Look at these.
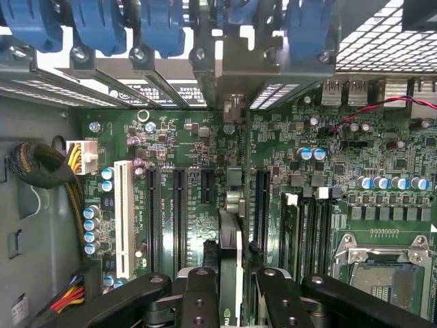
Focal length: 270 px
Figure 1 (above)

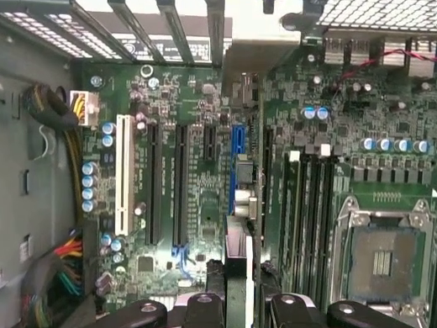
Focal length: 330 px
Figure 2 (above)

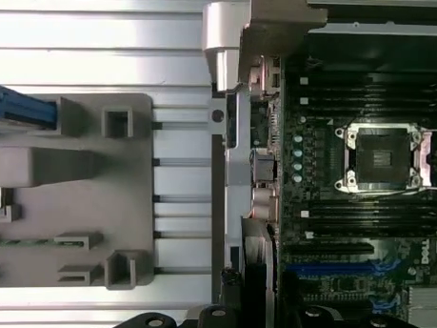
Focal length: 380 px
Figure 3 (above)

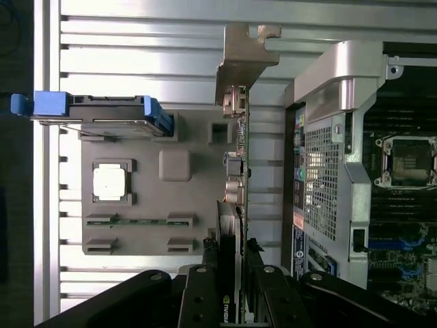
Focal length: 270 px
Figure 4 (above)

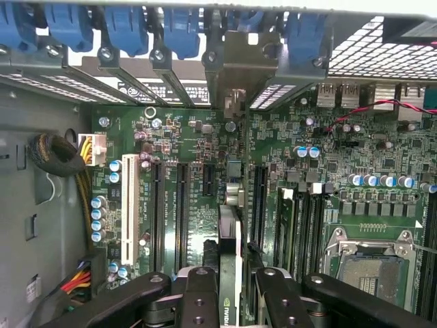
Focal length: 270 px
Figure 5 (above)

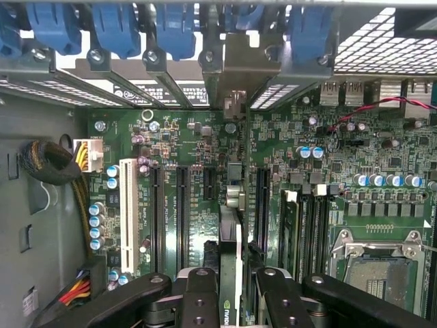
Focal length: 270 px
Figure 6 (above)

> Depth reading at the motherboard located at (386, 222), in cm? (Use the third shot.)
Roughly 38.6 cm.
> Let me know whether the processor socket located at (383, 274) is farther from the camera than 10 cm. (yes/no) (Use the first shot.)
Yes.
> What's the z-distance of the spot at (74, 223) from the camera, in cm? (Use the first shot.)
Looks like 20.4 cm.
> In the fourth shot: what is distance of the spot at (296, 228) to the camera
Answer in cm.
The spot at (296, 228) sits about 37.9 cm away.
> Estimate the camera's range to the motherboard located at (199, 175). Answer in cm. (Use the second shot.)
The motherboard located at (199, 175) sits about 24.8 cm away.
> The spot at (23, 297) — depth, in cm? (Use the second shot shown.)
18.6 cm from the camera.
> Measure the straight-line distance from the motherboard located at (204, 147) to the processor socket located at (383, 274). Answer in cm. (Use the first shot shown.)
16.9 cm
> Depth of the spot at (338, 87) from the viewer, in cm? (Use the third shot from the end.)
Around 23.9 cm.
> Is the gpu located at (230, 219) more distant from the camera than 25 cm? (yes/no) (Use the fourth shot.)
No.
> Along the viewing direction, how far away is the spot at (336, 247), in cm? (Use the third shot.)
Approximately 38.7 cm.
